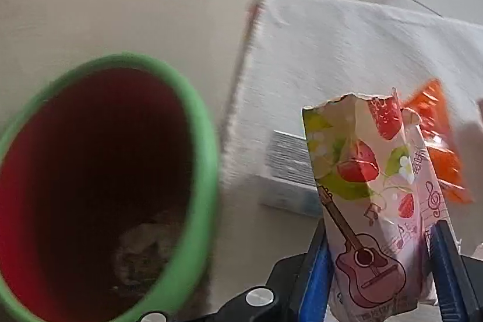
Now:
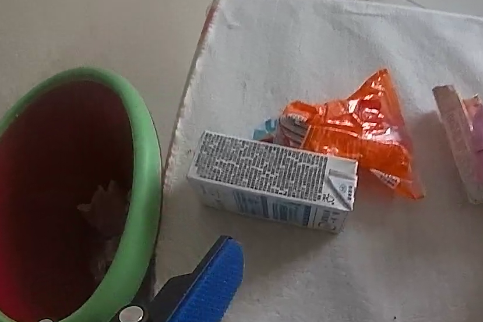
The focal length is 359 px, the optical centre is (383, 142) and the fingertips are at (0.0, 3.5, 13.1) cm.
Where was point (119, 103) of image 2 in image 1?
[171, 94]
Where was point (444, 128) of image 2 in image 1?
out of view
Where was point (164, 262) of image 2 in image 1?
[221, 262]
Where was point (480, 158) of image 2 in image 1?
out of view
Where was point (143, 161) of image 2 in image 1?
[205, 157]
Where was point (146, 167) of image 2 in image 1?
[208, 163]
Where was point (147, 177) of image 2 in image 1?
[210, 174]
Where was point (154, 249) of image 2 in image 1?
[211, 249]
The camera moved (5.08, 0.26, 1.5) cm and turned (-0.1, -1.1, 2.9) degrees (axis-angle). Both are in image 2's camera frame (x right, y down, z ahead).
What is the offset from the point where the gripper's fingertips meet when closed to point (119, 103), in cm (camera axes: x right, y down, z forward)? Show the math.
In image 1: (171, 94)
Lens distortion: too large to triangulate
Depth by eye ~ 23.0 cm
Right of the camera ~ -21.2 cm
Down from the camera ~ -3.2 cm
From the fingertips = (right, down, depth) - fingertips = (-21.2, -3.2, 23.0) - (0.0, 3.5, 13.1) = (-21.2, -6.7, 9.9) cm
Is that point where the fingertips would close? no
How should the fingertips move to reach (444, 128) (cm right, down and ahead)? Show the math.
In image 1: out of view, so can't triangulate
Depth by eye ~ 31.3 cm
Right of the camera = (x - centre x) * depth / focal length = (444 - 383) * 31.3 / 359 = 5.3 cm
Down from the camera = (y - centre y) * depth / focal length = (128 - 142) * 31.3 / 359 = -1.2 cm
From the fingertips = (right, down, depth) - fingertips = (5.3, -1.2, 31.3) - (0.0, 3.5, 13.1) = (5.3, -4.7, 18.2) cm
Is that point where the fingertips would close? no
